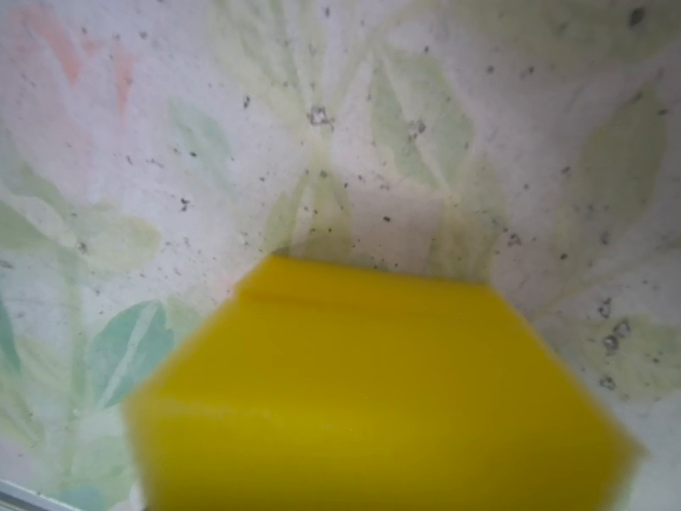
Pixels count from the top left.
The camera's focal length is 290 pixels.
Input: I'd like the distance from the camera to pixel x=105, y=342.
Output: 10.7 centimetres
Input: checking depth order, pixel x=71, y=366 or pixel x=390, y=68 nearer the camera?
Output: pixel x=390, y=68
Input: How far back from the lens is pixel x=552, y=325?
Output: 8.9 centimetres
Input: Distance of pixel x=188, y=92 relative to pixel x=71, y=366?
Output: 10.4 centimetres
